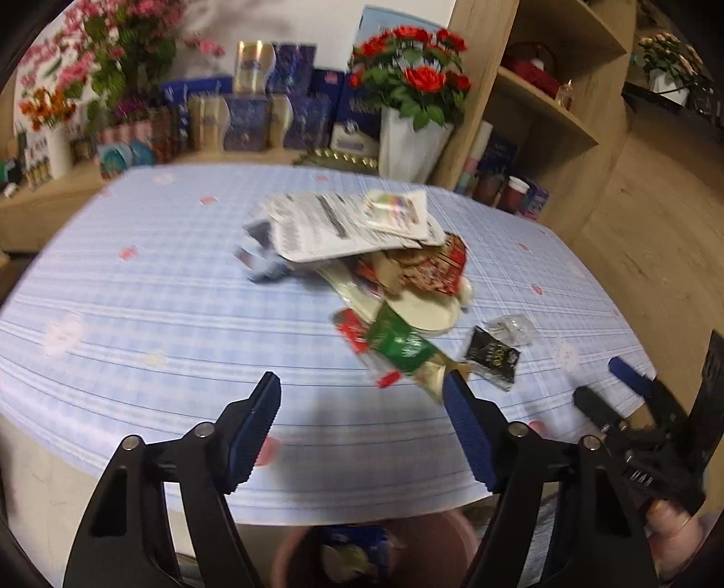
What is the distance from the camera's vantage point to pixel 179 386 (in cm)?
18.0

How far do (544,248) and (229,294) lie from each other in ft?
2.176

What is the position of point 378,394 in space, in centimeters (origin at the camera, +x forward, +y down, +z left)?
(22.0, 7.7, -1.5)

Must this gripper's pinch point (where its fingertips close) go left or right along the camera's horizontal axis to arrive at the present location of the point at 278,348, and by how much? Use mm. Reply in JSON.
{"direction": "left", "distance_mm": 70}

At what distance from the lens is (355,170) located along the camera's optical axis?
668mm

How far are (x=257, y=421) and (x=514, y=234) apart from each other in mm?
640

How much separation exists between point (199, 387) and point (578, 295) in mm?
641

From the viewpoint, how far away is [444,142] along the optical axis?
0.571 metres

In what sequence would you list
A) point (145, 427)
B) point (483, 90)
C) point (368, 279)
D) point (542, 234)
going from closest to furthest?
point (145, 427) → point (368, 279) → point (483, 90) → point (542, 234)

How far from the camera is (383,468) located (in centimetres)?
17.7

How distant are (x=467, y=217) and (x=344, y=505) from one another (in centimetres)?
55.3

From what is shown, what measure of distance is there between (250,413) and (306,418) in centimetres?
12.2

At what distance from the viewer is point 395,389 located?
0.748ft

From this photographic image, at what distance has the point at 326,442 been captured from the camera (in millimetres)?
183

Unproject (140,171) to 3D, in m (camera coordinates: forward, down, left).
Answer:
(0.430, -0.292, 0.497)

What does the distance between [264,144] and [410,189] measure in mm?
428

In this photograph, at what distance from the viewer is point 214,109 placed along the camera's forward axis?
0.540m

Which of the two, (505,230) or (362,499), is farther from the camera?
(505,230)

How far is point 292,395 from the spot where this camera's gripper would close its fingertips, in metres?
0.097

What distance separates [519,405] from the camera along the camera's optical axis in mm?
238

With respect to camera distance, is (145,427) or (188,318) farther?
(188,318)

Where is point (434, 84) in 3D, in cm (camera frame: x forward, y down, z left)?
(39.0, -40.2, -13.8)

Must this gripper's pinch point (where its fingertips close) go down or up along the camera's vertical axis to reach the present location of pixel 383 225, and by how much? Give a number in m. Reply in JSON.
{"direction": "up", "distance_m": 0.105}

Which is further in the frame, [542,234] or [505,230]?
[542,234]

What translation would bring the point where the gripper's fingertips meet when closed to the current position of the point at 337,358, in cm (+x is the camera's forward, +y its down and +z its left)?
(10.6, 1.5, 1.9)

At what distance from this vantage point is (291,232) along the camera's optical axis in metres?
0.225

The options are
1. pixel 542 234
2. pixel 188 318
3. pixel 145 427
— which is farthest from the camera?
pixel 542 234
